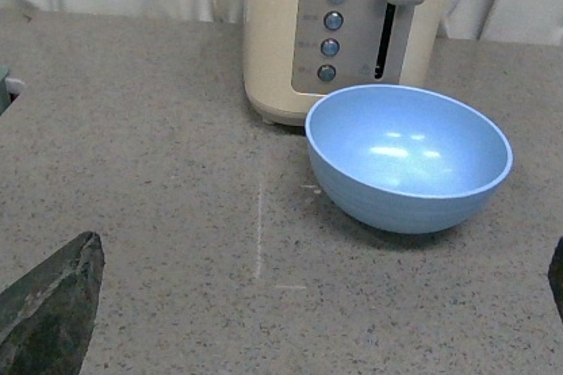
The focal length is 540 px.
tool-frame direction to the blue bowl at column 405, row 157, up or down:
down
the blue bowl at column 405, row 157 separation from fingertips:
0.333 m
